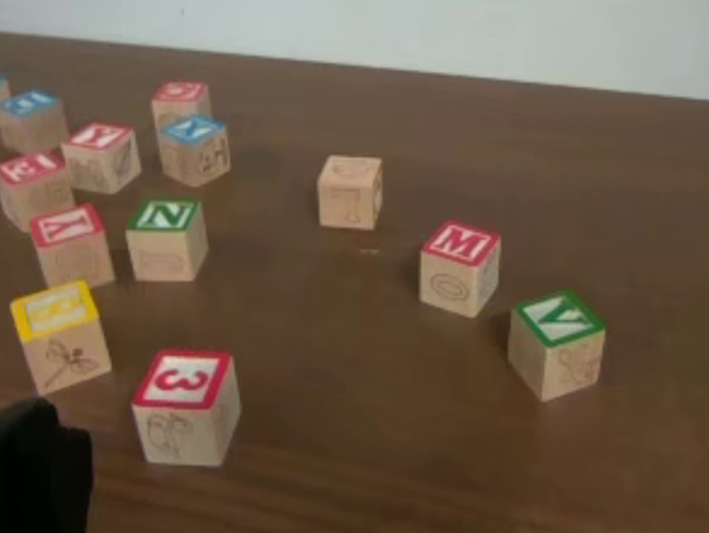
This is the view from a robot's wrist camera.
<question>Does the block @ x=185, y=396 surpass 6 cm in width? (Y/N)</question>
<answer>N</answer>
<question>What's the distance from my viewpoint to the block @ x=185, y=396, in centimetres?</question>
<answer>29.0 cm</answer>
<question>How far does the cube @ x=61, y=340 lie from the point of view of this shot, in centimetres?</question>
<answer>32.2 cm</answer>
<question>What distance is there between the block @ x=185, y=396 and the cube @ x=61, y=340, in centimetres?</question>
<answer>7.1 cm</answer>
